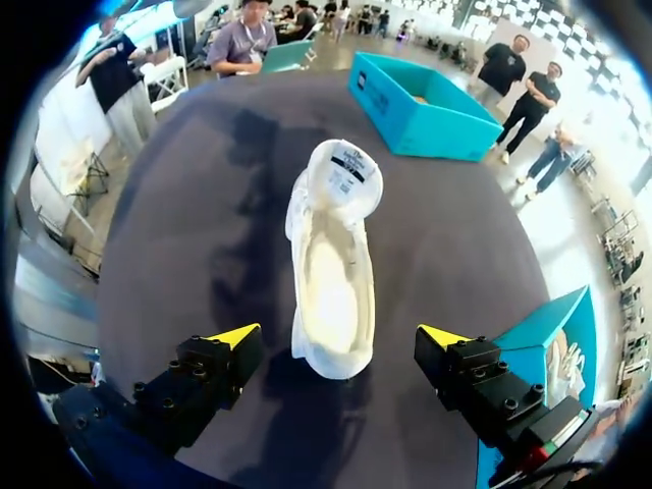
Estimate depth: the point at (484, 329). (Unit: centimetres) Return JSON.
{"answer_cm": 28.5}
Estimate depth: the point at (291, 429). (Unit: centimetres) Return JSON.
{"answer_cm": 19.7}
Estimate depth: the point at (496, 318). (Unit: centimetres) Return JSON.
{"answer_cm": 29.6}
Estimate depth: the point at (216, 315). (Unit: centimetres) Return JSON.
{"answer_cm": 24.3}
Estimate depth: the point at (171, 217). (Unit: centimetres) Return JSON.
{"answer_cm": 28.9}
